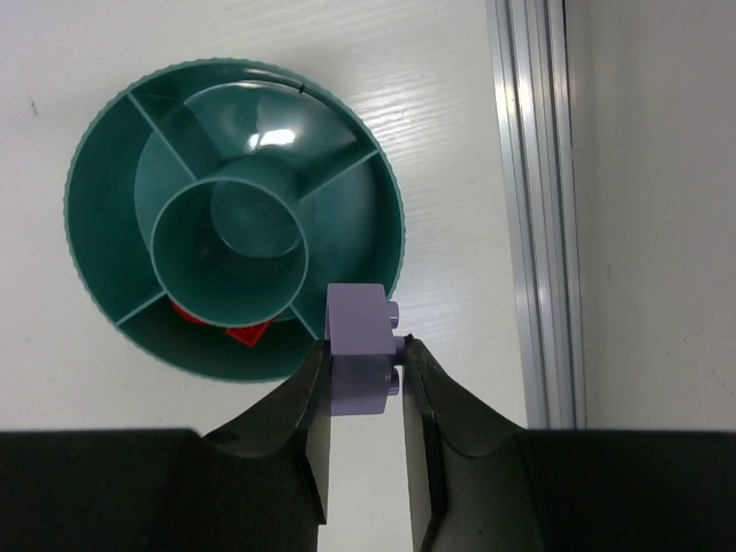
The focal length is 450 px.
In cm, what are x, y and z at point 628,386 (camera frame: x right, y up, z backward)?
(19.4, -8.1, -34.5)

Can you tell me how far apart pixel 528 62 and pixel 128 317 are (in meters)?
0.288

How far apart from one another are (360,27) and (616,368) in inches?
12.17

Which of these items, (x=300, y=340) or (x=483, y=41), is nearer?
(x=300, y=340)

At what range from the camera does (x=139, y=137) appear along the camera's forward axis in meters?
0.230

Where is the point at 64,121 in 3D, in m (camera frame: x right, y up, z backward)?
(-0.183, 0.094, -0.263)

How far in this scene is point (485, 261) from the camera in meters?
0.321

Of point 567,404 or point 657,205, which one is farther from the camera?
point 567,404

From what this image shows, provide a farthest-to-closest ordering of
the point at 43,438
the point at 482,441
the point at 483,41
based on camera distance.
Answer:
the point at 483,41, the point at 482,441, the point at 43,438

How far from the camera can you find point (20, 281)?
0.957 feet

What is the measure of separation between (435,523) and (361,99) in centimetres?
25.2

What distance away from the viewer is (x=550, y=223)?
0.344m

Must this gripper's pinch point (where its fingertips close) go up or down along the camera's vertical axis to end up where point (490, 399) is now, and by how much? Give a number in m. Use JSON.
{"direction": "down", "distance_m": 0.073}

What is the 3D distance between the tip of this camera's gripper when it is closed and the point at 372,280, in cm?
10.2

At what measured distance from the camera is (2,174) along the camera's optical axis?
0.269 m

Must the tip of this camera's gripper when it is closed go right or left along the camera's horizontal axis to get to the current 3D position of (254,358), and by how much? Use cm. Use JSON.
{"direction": "left", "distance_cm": 6.2}

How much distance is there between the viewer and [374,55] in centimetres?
26.8

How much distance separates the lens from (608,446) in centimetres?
3.3

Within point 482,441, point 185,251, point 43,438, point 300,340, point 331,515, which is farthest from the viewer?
point 331,515

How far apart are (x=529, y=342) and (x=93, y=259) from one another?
0.301m

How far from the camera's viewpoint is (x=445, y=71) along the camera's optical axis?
27.5 cm

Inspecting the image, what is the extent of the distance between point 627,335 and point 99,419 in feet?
1.292

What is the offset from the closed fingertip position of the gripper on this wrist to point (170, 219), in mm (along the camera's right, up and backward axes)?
(-80, 47, -34)

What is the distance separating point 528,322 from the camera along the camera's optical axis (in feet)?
1.170

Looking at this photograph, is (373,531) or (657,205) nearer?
(657,205)

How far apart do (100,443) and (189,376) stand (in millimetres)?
321

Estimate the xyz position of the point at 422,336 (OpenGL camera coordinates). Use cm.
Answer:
(3.4, -4.1, -33.6)
